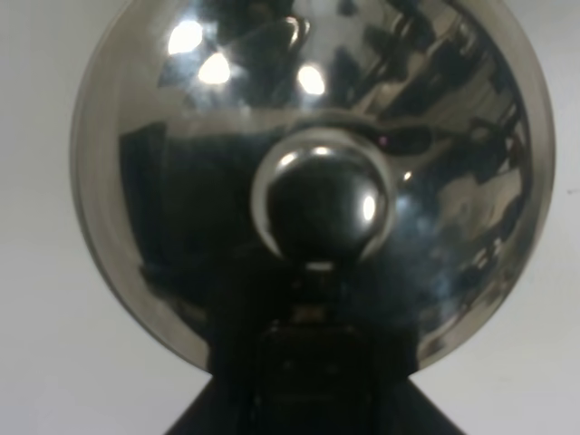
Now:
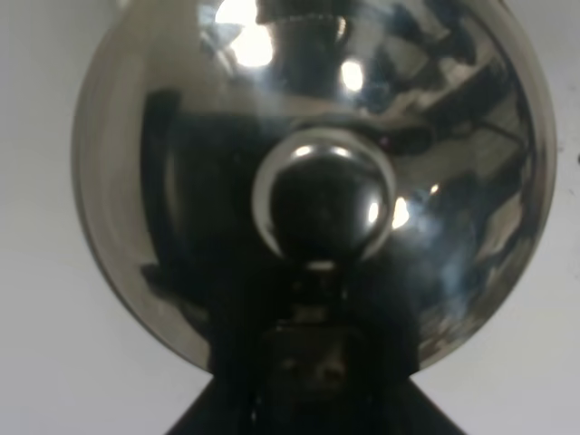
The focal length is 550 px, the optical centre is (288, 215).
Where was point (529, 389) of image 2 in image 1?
out of view
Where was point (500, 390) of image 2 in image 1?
out of view
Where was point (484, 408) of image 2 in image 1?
out of view
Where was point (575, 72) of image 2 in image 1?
out of view
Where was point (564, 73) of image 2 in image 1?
out of view
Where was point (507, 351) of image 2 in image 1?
out of view
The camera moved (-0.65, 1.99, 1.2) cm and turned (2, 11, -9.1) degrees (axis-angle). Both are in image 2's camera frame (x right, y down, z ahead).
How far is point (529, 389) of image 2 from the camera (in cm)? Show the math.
In image 1: out of view, so can't triangulate
Depth: about 30.0 cm
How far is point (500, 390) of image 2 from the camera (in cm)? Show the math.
In image 1: out of view, so can't triangulate
Depth: about 31.3 cm
